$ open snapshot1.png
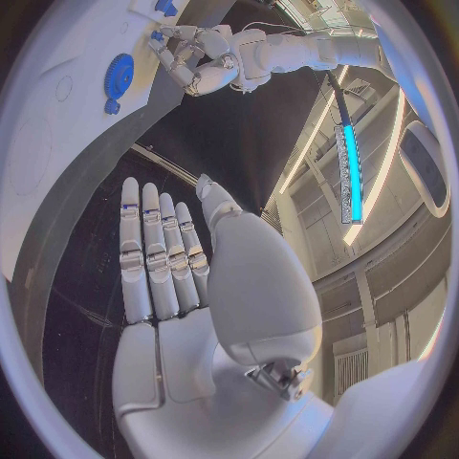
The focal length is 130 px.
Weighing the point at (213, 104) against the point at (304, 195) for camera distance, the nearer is the point at (213, 104).
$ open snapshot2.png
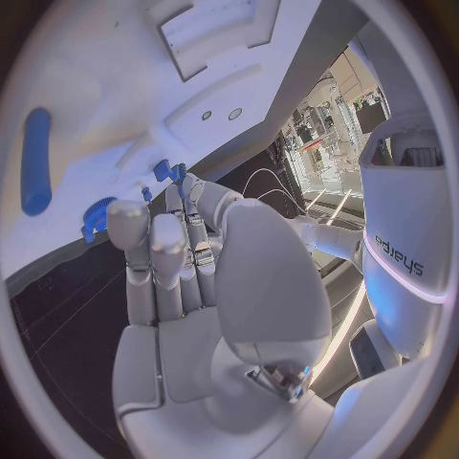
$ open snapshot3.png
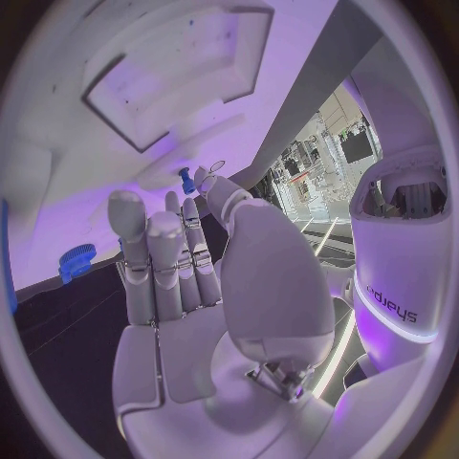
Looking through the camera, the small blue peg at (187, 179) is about 0.121 m away.
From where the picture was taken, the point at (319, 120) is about 1.684 m away.
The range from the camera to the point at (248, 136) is 0.142 m.
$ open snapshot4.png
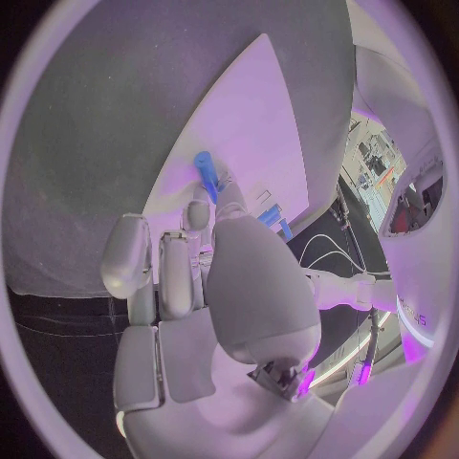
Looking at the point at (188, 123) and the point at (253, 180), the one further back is the point at (253, 180).
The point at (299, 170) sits 0.178 m from the camera.
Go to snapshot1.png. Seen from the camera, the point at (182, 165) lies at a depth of 0.927 m.
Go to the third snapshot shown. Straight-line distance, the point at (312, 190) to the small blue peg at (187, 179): 3.856 m.
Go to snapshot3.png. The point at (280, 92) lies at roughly 0.089 m from the camera.
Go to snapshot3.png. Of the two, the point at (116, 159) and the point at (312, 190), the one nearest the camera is the point at (116, 159).
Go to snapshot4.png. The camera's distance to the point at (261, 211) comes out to 0.193 m.
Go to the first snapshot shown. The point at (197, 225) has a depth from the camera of 0.864 m.
